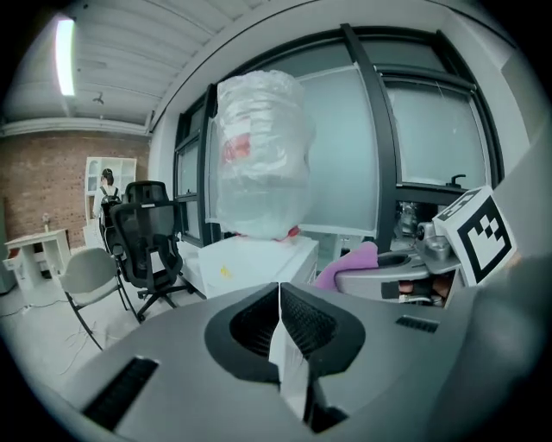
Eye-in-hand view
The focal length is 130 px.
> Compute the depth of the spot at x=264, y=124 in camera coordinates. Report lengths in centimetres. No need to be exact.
Looks like 24 centimetres.
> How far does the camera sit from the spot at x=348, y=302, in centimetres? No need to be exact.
Roughly 7 centimetres.
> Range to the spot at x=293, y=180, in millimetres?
The camera is 289 millimetres from the spot at x=293, y=180.
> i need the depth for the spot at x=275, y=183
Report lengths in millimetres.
The spot at x=275, y=183 sits about 270 millimetres away.
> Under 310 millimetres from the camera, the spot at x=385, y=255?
yep
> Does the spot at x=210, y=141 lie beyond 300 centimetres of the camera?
nope
